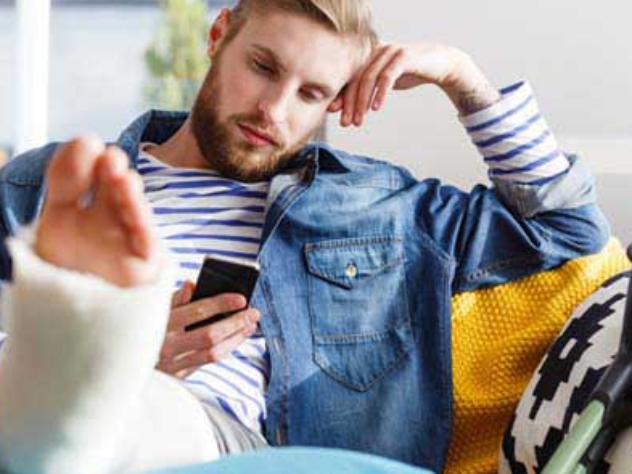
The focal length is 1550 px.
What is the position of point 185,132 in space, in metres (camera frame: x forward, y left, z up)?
(2.02, 0.17, 0.14)

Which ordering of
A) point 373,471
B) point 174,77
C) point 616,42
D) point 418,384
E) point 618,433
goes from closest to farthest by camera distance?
point 373,471 → point 618,433 → point 418,384 → point 616,42 → point 174,77

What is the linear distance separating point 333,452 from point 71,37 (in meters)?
2.61

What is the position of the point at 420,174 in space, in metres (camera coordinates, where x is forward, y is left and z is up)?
(2.85, -0.19, 0.12)

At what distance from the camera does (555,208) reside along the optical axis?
1.97 m

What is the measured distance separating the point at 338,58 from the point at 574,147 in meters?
0.76

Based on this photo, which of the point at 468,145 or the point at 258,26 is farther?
the point at 468,145

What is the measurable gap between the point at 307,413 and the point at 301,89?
0.39 metres

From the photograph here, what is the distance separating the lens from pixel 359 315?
189 cm

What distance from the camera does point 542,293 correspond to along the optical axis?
1.94 m

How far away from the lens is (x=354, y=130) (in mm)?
2865

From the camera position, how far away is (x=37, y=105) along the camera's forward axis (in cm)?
352

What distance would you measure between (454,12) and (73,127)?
1.13m

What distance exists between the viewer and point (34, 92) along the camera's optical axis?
11.5 feet

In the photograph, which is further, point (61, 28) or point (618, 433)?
point (61, 28)

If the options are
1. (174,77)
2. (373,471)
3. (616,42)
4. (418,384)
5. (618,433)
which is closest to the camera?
(373,471)

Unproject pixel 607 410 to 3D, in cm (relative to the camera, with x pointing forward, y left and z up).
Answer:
(150, -28, -17)

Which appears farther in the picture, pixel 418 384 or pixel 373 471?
pixel 418 384

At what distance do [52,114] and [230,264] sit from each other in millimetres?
2024

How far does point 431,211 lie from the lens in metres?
1.96

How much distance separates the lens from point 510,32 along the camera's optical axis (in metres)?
2.83

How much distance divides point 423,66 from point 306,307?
13.2 inches

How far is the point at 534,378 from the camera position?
70.5 inches
